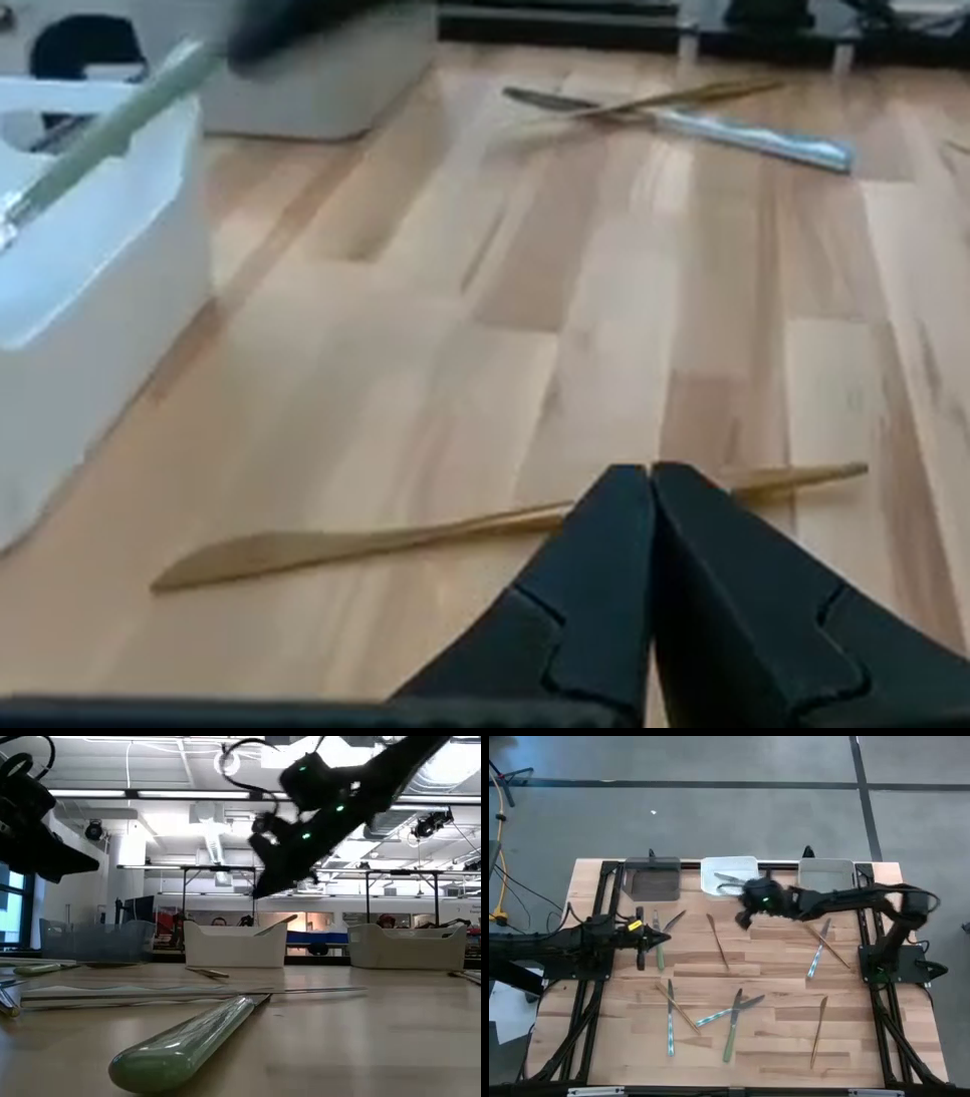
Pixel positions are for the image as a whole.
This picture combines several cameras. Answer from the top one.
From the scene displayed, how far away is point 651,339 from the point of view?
0.380 meters

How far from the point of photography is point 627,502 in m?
0.092

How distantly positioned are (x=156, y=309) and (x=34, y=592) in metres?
0.119

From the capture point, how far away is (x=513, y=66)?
0.665 meters

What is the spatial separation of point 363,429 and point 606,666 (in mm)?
283

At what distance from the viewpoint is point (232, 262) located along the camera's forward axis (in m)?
0.445

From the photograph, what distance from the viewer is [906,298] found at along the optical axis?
0.399 meters

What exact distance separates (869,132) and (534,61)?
0.242 m

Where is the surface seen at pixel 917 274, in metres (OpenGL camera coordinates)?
(0.193, 0.040, -0.415)

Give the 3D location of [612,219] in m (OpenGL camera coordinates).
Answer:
(0.063, 0.070, -0.468)

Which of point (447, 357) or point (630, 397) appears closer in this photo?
point (630, 397)

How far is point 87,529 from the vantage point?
306mm

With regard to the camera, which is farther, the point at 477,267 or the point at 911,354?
the point at 477,267

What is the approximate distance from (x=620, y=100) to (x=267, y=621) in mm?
431

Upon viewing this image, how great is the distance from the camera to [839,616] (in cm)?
6.8

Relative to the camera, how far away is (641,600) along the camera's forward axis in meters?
0.072

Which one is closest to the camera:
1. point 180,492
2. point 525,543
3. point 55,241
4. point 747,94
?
point 525,543

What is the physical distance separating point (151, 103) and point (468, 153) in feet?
0.656

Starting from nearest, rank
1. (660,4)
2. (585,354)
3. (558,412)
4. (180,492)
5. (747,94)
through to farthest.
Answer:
(180,492), (558,412), (585,354), (747,94), (660,4)

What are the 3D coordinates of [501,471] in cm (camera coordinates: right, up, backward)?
(0.6, -3.5, -31.9)

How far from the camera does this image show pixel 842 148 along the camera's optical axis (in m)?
0.515

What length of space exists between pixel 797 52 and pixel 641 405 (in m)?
0.419

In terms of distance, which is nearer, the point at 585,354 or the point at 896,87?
the point at 585,354
